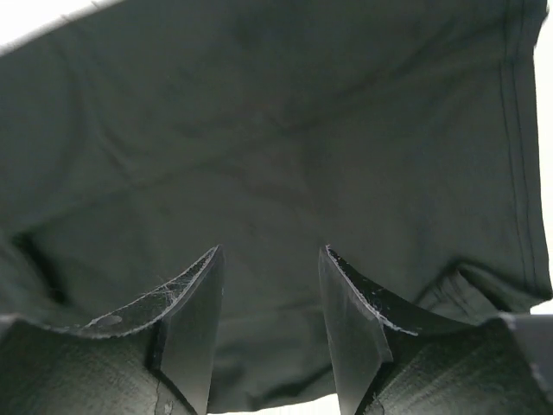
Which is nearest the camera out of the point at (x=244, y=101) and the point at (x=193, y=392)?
The point at (x=193, y=392).
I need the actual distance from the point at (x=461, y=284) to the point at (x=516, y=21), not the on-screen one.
15.9 cm.
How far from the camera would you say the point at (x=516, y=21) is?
18.1 cm.
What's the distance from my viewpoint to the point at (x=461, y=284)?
22.5 cm.
